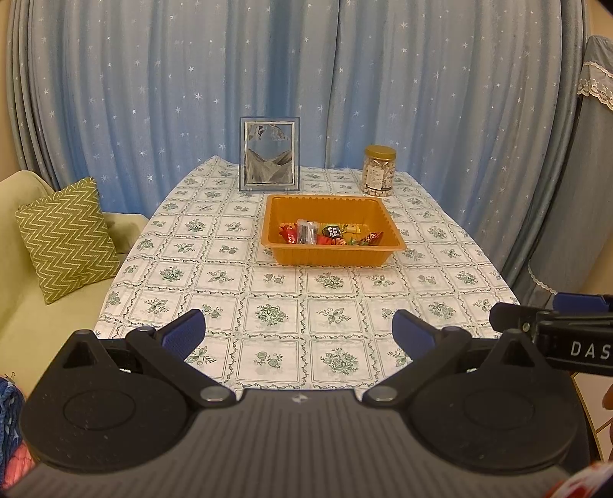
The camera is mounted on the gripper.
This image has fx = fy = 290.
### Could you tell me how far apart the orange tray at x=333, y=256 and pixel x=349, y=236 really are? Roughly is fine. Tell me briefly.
Roughly 5 inches in a straight line.

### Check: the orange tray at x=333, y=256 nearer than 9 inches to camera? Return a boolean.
false

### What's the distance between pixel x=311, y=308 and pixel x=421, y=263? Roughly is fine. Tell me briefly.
Around 11 inches, point to point.

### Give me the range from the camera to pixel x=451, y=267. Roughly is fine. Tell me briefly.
22 inches or so.

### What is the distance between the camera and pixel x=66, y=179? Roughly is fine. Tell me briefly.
It's 39 inches away.

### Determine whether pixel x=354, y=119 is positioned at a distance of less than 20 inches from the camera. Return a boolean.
false

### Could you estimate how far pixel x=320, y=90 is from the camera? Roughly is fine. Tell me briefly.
It's about 35 inches away.

